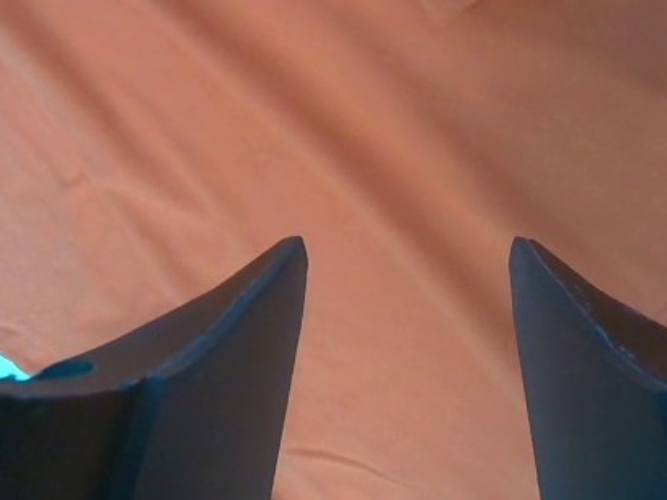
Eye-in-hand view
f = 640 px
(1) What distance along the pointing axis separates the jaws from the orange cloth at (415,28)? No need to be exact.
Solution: 10 centimeters
